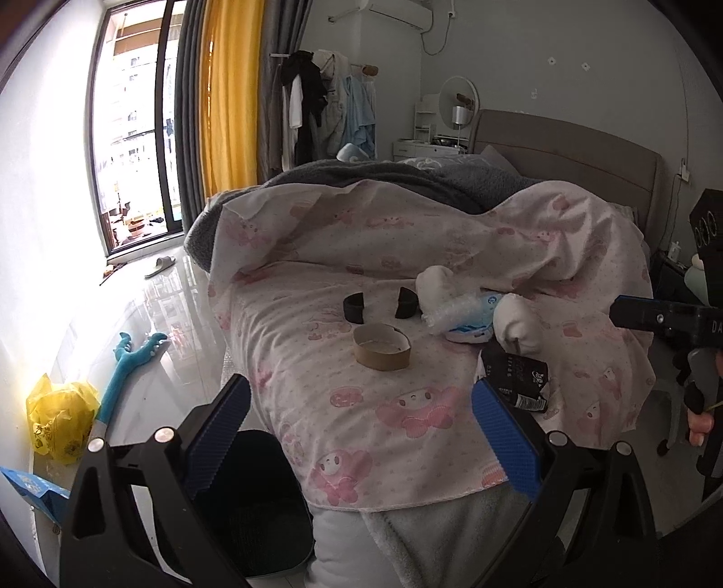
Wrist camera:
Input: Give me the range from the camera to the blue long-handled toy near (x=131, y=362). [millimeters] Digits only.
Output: 739
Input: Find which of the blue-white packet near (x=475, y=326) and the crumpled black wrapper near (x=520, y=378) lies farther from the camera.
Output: blue-white packet
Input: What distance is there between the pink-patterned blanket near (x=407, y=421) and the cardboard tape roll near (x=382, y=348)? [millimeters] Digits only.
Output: 69
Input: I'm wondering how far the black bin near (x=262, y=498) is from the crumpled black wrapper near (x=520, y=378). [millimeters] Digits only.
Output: 547
